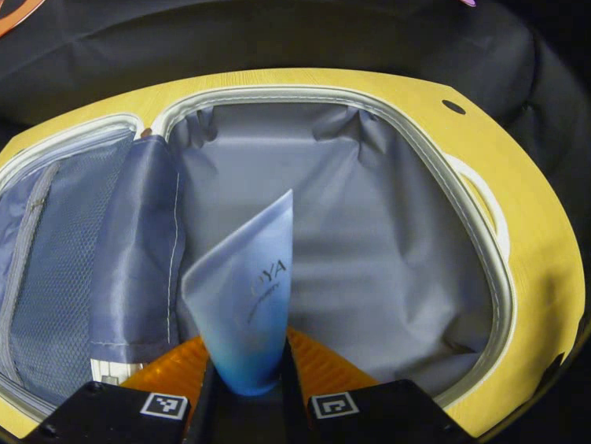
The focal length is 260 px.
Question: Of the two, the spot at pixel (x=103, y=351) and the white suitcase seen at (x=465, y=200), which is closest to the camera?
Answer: The spot at pixel (x=103, y=351).

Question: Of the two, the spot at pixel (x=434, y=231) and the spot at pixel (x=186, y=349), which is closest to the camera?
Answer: The spot at pixel (x=186, y=349).

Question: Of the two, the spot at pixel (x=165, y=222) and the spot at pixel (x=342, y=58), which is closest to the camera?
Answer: The spot at pixel (x=165, y=222).

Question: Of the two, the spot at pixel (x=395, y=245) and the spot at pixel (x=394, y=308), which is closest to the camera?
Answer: The spot at pixel (x=394, y=308).

